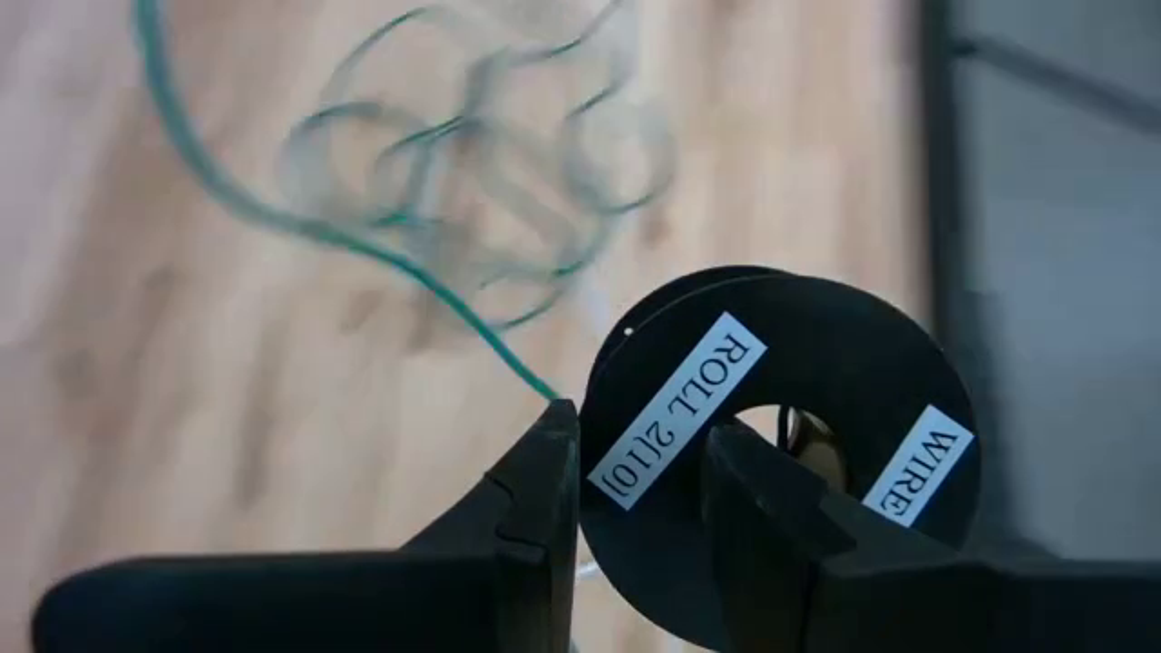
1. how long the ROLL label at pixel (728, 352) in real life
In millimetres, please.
38 mm
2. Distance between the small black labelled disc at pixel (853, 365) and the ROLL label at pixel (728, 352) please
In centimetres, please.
2.3 cm
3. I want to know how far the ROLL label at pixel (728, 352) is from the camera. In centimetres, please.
10.4 cm
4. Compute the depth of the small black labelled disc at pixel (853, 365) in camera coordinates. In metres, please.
0.105 m
